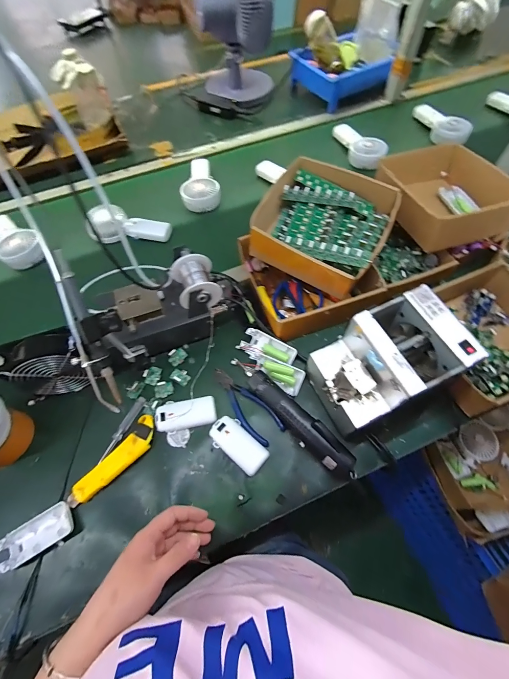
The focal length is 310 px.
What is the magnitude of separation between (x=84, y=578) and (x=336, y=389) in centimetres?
42.2

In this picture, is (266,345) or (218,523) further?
(266,345)

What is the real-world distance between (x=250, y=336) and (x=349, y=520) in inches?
32.61

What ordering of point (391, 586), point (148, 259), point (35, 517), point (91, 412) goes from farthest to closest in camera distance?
point (391, 586)
point (148, 259)
point (91, 412)
point (35, 517)

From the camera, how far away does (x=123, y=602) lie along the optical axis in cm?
30.0

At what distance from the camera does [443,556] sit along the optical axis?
2.690 ft

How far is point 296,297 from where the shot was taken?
58.0cm

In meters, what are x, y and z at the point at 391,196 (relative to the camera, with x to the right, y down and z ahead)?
(0.241, -0.251, 0.549)

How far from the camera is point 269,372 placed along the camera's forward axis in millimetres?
521

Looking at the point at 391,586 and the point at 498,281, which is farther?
the point at 391,586

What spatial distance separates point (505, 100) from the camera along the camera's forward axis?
877 millimetres

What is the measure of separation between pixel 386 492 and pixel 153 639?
0.914 m

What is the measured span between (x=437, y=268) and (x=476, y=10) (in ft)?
3.416

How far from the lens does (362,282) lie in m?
0.547

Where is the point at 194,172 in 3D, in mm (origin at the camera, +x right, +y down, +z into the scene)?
(-150, -418, 780)

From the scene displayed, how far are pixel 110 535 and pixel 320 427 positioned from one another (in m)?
0.329

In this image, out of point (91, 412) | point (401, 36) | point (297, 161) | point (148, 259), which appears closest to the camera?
point (91, 412)

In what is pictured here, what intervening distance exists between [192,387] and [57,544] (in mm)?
276

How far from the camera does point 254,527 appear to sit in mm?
433

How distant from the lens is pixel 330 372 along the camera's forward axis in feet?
1.476

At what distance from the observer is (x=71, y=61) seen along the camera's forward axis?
0.738m

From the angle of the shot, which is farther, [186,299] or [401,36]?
[401,36]

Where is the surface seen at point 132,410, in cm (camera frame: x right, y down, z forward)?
(-19.7, 11.4, 50.2)
